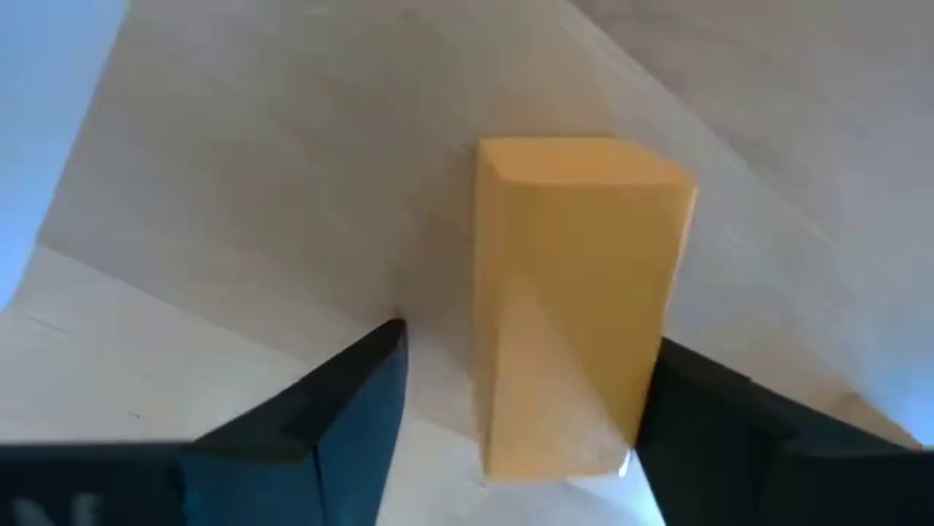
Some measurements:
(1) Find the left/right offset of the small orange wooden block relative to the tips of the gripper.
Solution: right 0.7 centimetres
